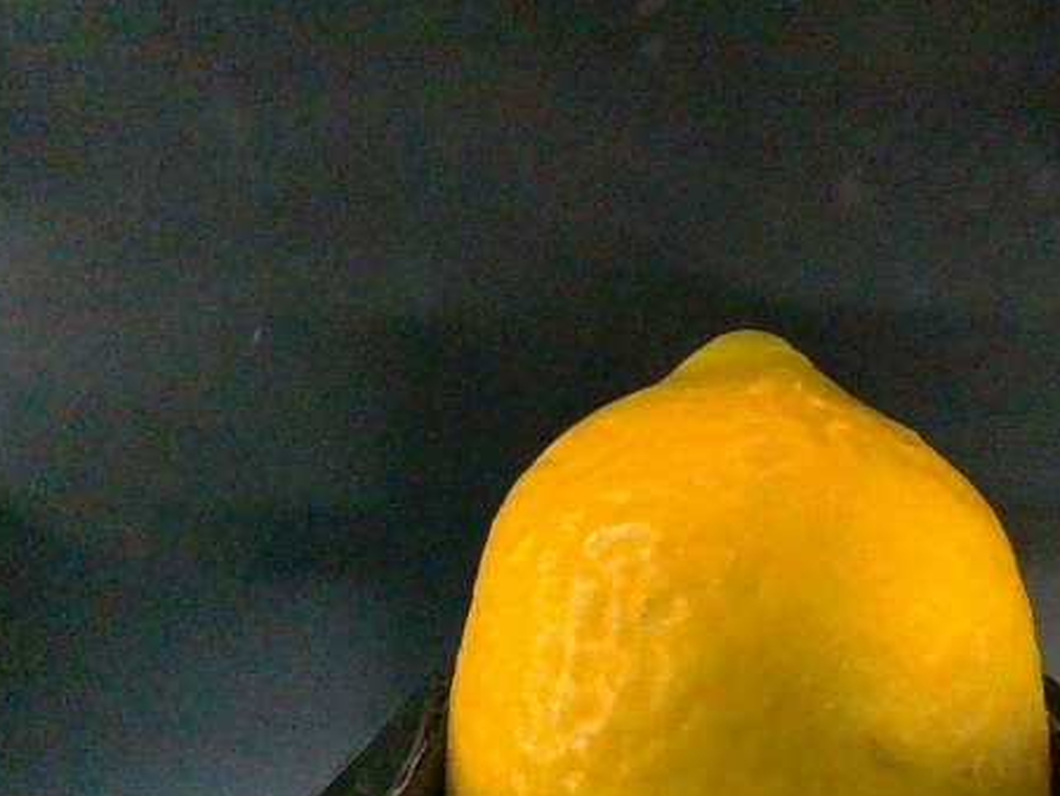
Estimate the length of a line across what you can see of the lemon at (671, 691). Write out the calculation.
Actual size ≈ 5.3 cm
Endpoints: (453, 691), (1042, 691)
Size in pixels = 1042 - 453 = 589 px
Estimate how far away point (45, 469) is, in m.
0.149
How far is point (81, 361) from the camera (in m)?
0.150
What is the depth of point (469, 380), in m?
0.148
